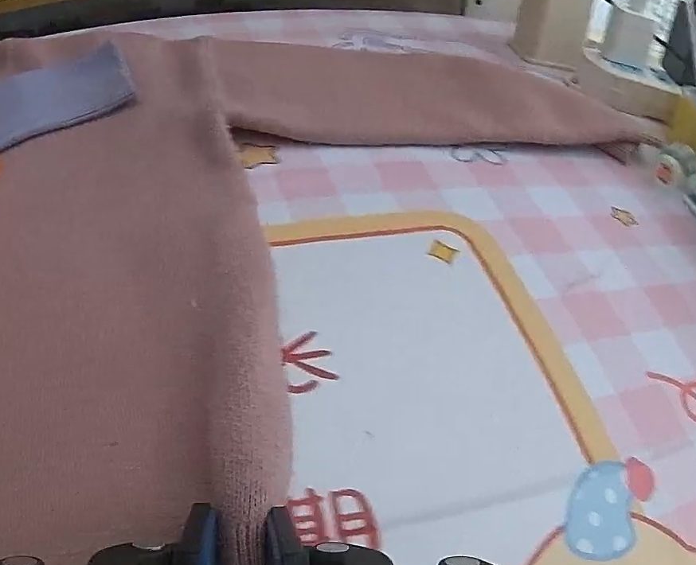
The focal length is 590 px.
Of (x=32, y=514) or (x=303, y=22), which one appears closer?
(x=32, y=514)

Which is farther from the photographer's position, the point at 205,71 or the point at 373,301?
the point at 205,71

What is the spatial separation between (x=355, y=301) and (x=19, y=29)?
0.628 metres

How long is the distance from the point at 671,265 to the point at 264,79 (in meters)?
0.258

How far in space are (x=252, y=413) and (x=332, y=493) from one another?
0.115ft

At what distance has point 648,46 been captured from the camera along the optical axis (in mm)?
406

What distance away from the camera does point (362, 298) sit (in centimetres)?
23.7

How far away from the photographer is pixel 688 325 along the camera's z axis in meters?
0.255

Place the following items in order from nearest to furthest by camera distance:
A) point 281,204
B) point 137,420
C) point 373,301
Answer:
point 137,420
point 373,301
point 281,204

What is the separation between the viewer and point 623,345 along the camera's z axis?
0.781 feet

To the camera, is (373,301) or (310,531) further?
(373,301)

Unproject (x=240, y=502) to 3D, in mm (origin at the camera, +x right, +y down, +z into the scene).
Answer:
(-26, 55, 141)

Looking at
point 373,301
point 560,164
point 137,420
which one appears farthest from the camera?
point 560,164

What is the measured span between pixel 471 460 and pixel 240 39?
1.201 ft

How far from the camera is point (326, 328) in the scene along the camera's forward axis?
22.4cm

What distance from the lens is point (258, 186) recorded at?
0.285 meters

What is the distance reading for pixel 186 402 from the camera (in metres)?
0.181

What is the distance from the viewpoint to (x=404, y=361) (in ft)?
0.709

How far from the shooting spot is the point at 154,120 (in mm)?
308

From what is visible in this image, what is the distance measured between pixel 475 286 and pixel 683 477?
117 millimetres

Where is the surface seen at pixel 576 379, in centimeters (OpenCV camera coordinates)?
(9.1, 3.4, 22.1)

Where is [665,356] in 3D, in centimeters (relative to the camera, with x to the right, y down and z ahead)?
(14.3, 2.7, 23.7)

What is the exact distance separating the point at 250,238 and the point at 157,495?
4.51 inches
